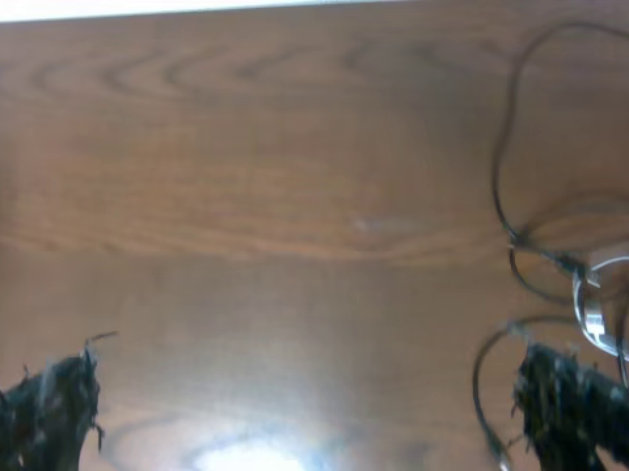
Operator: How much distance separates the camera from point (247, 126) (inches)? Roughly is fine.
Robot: The camera is 21 inches from point (247, 126).
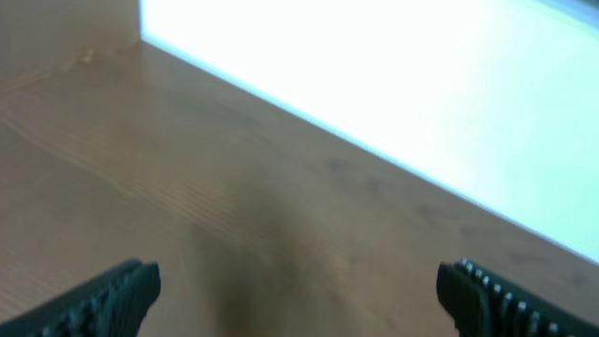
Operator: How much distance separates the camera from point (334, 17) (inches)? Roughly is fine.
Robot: The camera is 21 inches from point (334, 17).
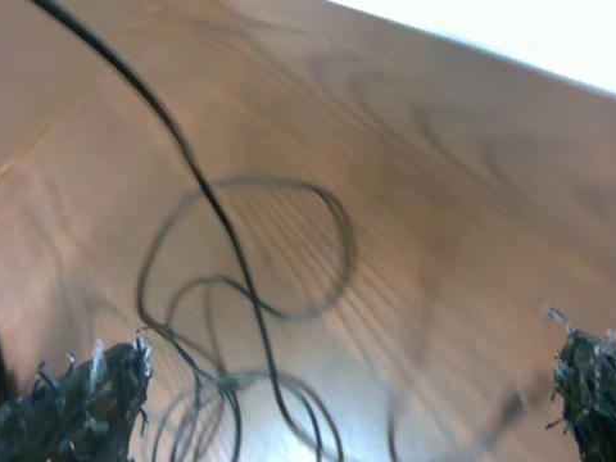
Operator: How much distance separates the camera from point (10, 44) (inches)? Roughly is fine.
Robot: The camera is 32 inches from point (10, 44).
